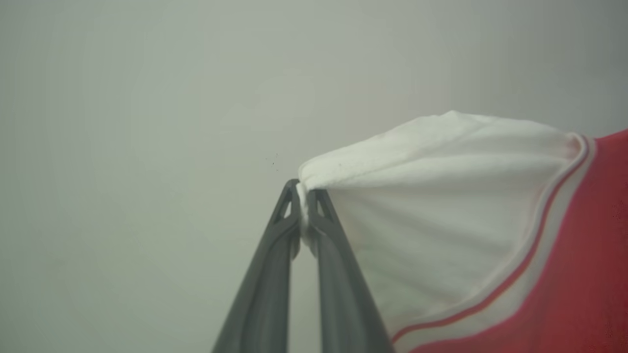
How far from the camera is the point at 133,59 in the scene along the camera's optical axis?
1.045 feet

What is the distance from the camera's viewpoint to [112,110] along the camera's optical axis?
0.321 m

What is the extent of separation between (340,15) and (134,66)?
29.6 cm

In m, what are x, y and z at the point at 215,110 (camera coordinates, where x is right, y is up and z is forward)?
(-0.141, 0.084, 0.345)

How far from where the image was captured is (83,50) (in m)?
0.309

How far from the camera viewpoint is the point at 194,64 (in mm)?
329

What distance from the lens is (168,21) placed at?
12.54 inches

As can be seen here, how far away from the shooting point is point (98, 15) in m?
0.308

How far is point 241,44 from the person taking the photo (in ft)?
1.093

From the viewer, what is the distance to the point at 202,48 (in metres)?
0.327

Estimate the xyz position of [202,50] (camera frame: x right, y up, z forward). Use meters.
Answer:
(-0.153, 0.162, 0.327)

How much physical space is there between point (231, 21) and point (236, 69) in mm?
64

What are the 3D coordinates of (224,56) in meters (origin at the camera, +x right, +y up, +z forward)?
(-0.124, 0.156, 0.333)

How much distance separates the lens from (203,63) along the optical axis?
1.085ft
